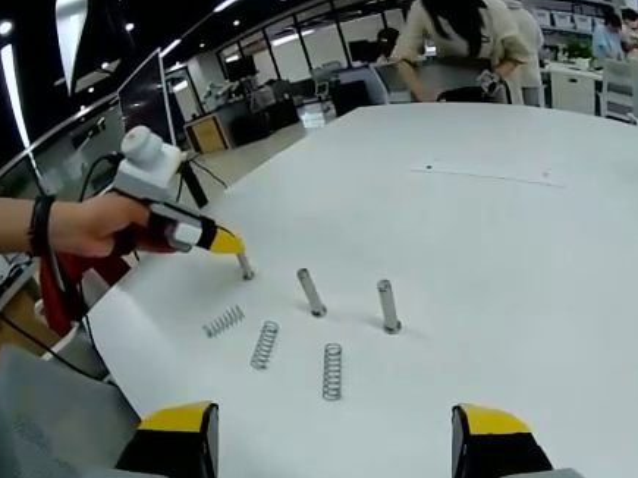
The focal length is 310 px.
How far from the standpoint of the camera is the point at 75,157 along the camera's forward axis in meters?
4.319

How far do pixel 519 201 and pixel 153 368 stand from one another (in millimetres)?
552

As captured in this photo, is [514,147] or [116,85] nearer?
[514,147]

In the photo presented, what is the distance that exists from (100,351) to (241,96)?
5414 millimetres

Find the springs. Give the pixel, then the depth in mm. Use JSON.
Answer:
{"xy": [332, 370], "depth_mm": 260}

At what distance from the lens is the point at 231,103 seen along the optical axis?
4767 mm

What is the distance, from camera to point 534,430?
0.505 ft

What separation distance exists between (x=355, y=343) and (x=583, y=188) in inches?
17.79

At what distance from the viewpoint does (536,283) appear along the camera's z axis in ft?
0.867

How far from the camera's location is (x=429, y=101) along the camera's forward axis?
1.178m

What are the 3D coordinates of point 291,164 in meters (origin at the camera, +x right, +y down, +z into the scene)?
(-0.072, -0.192, 0.783)

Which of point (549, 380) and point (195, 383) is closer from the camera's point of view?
point (549, 380)

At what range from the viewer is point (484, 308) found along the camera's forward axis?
0.866ft

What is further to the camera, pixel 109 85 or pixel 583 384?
pixel 109 85

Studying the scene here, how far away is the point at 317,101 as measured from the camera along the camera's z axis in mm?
5220

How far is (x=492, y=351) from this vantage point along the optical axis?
224mm

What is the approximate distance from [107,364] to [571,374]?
0.560m

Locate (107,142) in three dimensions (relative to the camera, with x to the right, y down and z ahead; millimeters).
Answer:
(-3945, -1926, 4664)
